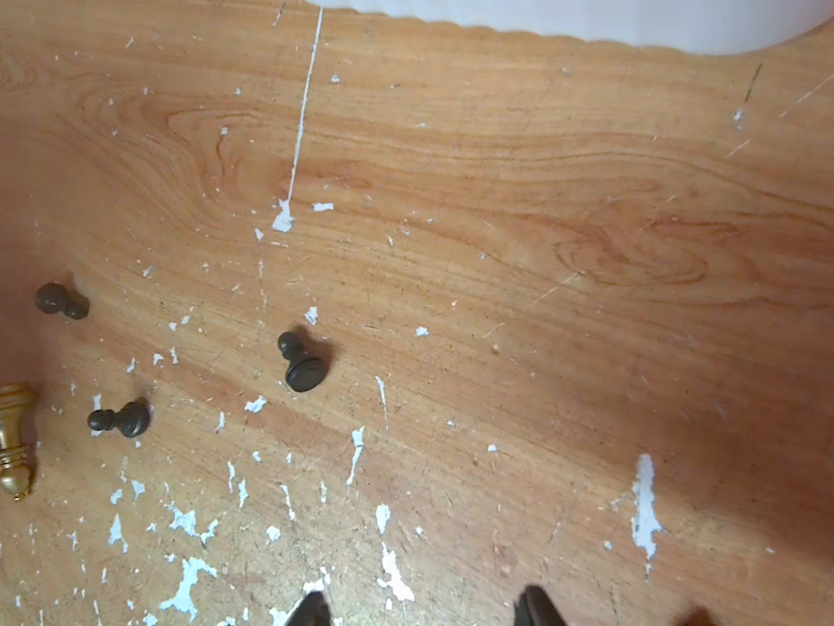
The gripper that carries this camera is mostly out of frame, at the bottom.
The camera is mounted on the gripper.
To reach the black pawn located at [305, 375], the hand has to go left.
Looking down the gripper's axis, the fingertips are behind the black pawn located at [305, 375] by 105 millimeters.
